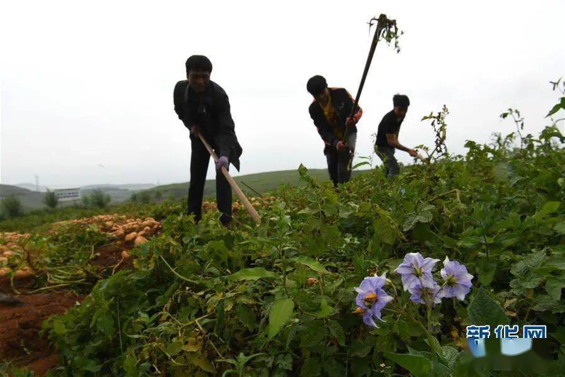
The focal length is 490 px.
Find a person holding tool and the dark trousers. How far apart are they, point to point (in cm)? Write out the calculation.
Person holding tool: at (209, 128), depth ≈ 462.6 cm
Dark trousers: at (201, 179), depth ≈ 471.4 cm
Gap in the image plane ≈ 49.7 cm
Depth gap = 471.4 − 462.6 = 8.8 cm
Distance = √(gap in the image plane² + depth gap²) = √(49.7² + 8.8²) = 50.5 cm
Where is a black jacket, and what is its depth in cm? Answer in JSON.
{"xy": [209, 118], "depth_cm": 458.9}
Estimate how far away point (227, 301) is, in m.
2.226
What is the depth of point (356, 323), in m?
2.123
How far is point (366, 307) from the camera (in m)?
1.836
